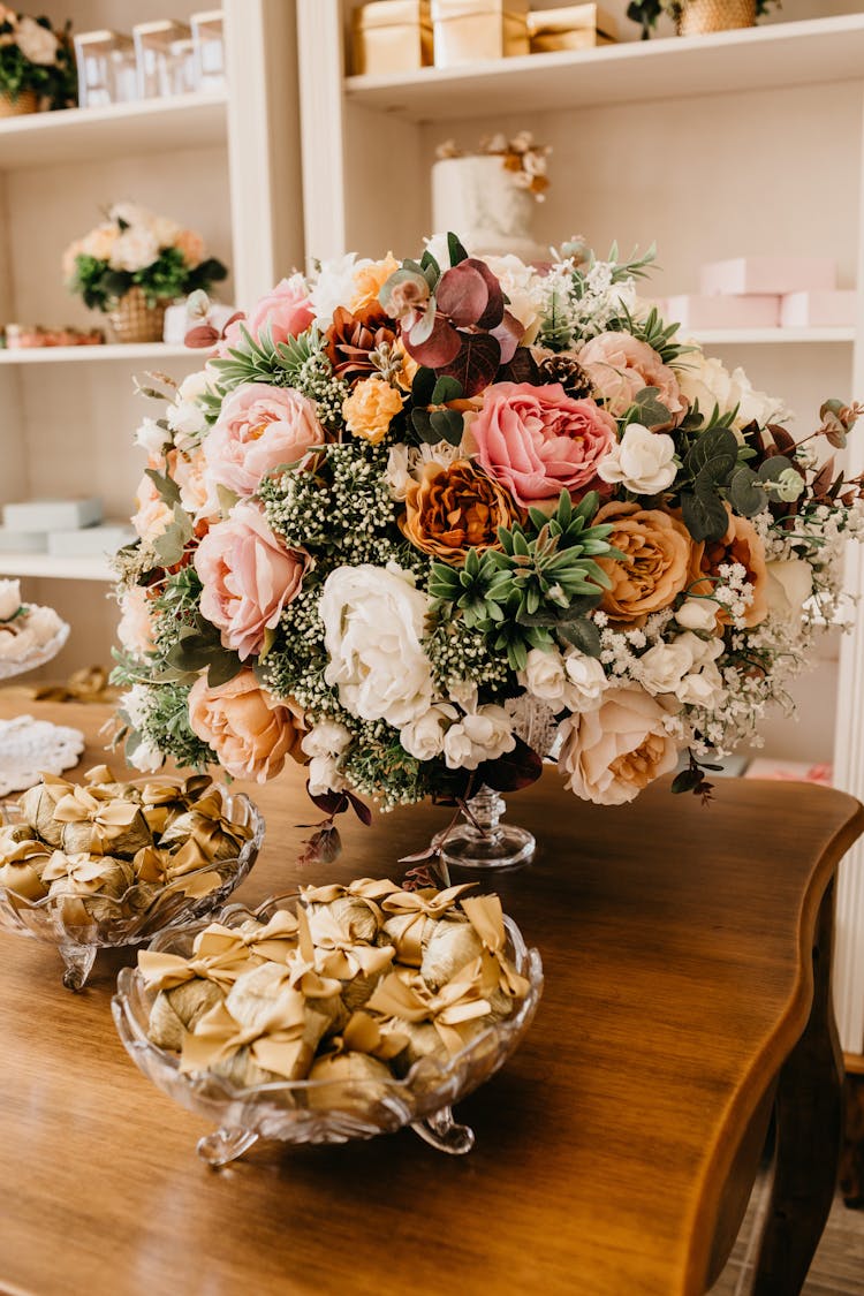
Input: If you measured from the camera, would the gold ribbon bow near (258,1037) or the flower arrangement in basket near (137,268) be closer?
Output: The gold ribbon bow is nearer.
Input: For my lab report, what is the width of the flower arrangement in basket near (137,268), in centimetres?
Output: 23 centimetres or so.
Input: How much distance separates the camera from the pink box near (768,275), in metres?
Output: Roughly 2.29 metres from the viewpoint.
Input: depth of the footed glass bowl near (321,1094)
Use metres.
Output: The footed glass bowl near (321,1094) sits about 1.04 metres away.
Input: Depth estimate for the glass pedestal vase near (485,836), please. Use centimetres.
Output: It's about 150 centimetres away.
